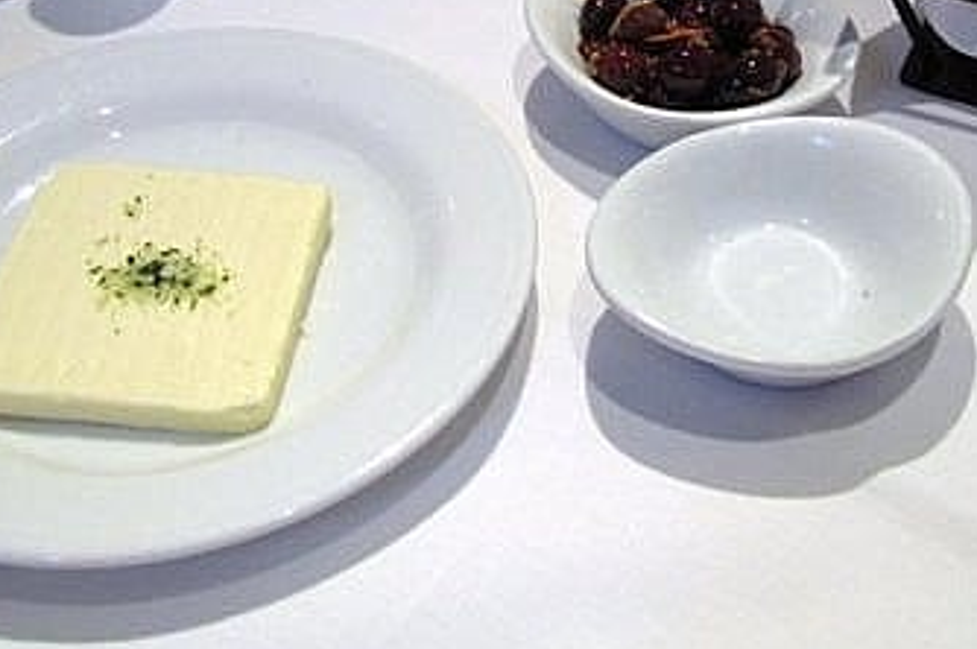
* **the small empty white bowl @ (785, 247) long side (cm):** 10
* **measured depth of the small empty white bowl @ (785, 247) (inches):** 25
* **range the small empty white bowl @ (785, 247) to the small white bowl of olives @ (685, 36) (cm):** 7
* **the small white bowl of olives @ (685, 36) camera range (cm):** 67
